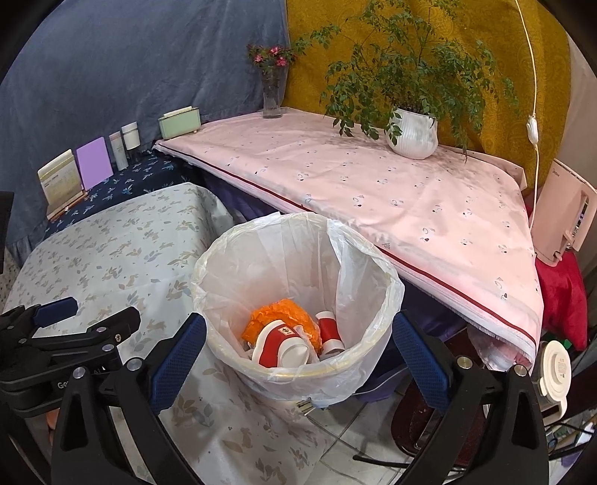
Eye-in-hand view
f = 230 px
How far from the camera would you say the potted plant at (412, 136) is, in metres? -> ~0.505 m
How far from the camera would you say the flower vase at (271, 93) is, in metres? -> ~0.931 m
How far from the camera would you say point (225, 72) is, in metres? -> ~0.872 m
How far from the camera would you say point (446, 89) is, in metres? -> ~0.366 m
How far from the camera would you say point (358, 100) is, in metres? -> ~0.538 m
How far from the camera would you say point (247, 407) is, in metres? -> ~0.202 m
